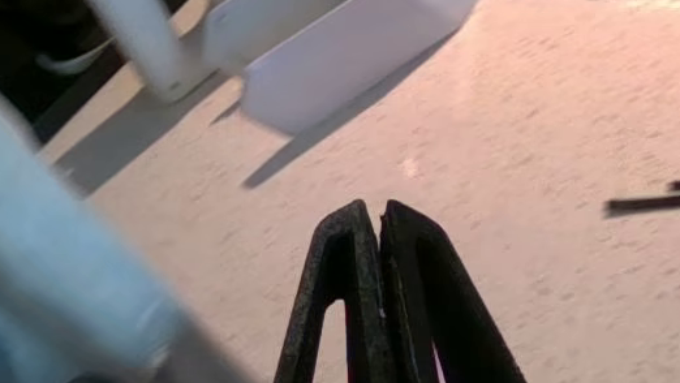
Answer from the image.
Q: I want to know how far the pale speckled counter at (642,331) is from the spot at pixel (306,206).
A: Approx. 20.3 cm.
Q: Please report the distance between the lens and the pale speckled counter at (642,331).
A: Approx. 34.9 cm.
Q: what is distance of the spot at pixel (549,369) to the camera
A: Approx. 35.5 cm.
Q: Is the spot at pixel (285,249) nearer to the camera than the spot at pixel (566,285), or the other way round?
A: The spot at pixel (566,285).
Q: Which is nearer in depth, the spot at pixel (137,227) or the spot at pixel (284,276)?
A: The spot at pixel (284,276).
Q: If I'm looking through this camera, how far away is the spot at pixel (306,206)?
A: Approx. 48.1 cm.
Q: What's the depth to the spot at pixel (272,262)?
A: Approx. 46.2 cm.
